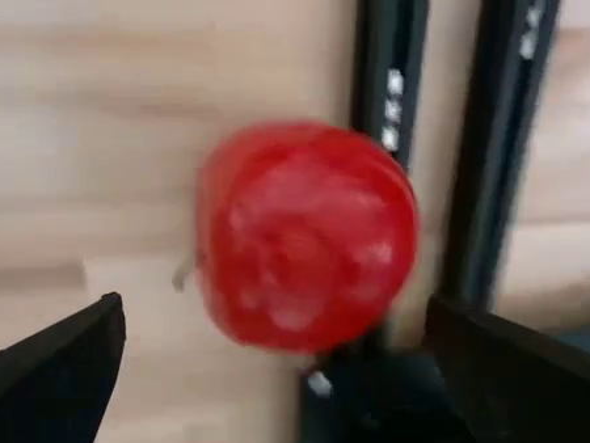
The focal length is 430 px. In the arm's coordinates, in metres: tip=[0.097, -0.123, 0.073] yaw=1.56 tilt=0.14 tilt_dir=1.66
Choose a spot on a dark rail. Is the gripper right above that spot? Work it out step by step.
Dark rail: pixel (489, 156)
Where the gripper would land: (269, 283)
Offset right in the image ≈ 0.107 m
Offset up in the image ≈ 0.027 m
Image right, in the arm's axes = (cos(yaw), sin(yaw)) = (cos(1.56), sin(1.56)) = (0.011, 1.000)
Image up, in the arm's axes = (-sin(yaw), cos(yaw)) = (-1.000, 0.011)
Move = offset right × image right + offset up × image up = 0.107 × (0.011, 1.000) + 0.027 × (-1.000, 0.011) = (-0.026, 0.107) m
New position = tip + move = (0.097, -0.123) + (-0.026, 0.107) = (0.071, -0.016) m
Distance to move = √((-0.026)² + 0.107²) = 0.110 m
Lined up (within 0.02 m)? 0.110 ≥ 0.02, so no
